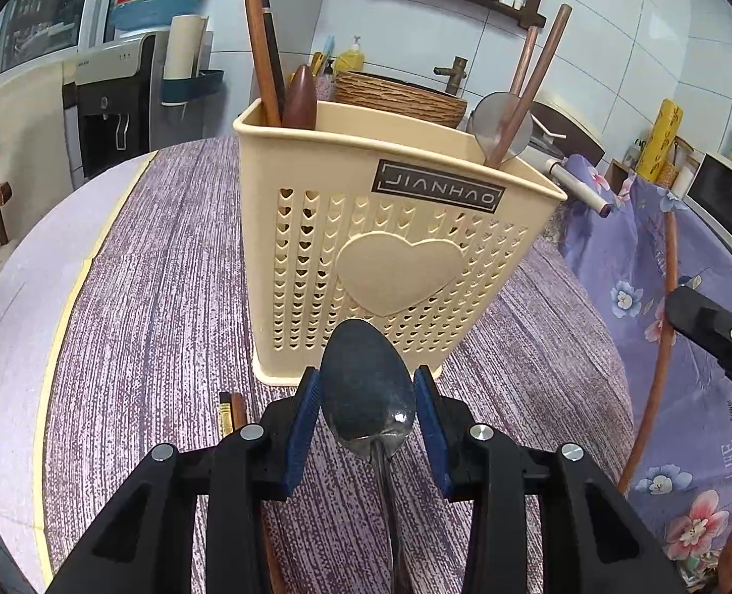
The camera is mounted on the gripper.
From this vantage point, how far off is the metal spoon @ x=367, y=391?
4.3 in
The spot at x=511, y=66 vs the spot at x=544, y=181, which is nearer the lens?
the spot at x=544, y=181
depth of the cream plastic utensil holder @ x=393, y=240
4.7 in
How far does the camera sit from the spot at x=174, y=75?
18.5 in
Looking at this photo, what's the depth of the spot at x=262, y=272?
4.8 in
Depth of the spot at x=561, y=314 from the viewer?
12.5 in
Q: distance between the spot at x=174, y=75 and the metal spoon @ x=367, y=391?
30.9 in
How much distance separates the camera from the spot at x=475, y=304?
6.4 in
